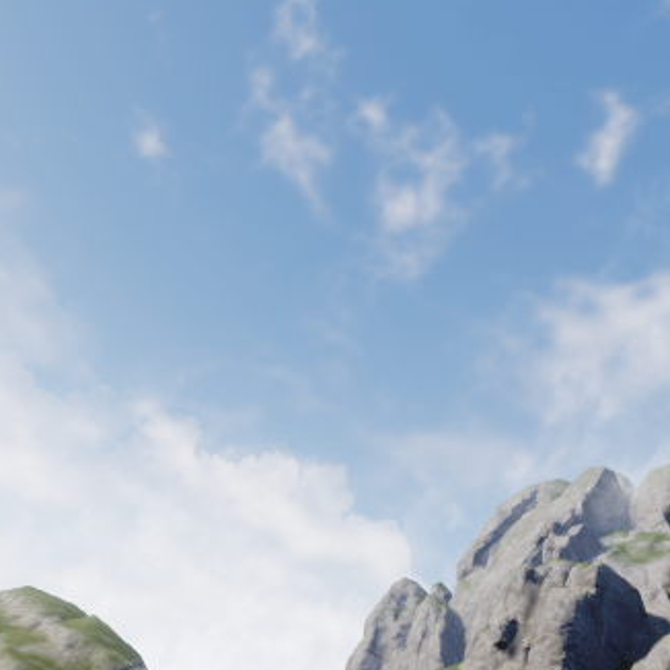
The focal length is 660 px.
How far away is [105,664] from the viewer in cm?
6009

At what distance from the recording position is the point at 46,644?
204 ft

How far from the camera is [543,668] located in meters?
74.2

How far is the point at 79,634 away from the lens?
209 feet

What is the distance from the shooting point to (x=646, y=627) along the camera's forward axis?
83591 mm

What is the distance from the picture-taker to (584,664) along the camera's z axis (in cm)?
7590

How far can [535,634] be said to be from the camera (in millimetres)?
77410

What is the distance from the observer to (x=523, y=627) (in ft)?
266

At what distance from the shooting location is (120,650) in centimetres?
6470
